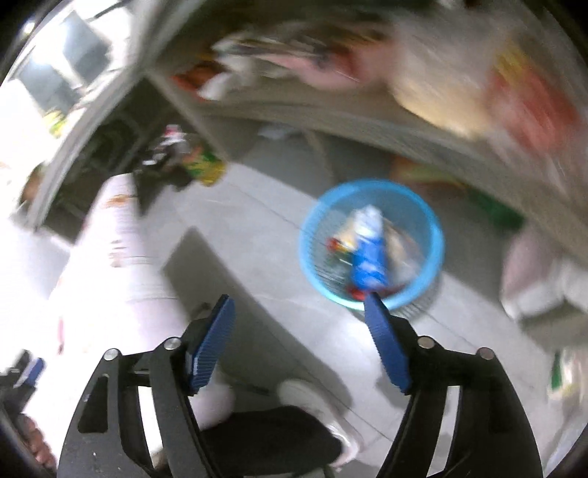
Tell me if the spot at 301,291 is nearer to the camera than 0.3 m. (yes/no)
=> no
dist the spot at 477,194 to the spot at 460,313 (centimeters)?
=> about 30.9 cm
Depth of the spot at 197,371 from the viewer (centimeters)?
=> about 6.4 cm
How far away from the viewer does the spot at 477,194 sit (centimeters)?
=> about 45.3 cm
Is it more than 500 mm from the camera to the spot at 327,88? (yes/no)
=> no
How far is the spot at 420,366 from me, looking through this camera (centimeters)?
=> about 6.0 cm
